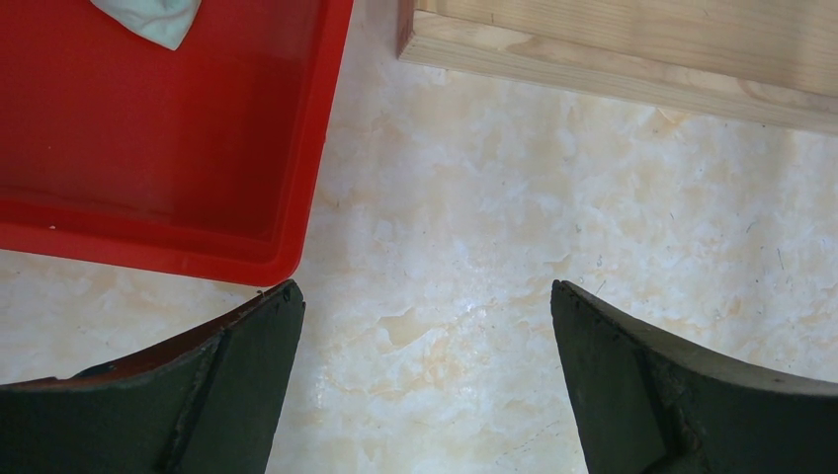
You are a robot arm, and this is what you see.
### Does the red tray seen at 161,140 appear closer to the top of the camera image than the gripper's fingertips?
yes

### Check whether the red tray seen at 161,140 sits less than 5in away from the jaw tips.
no

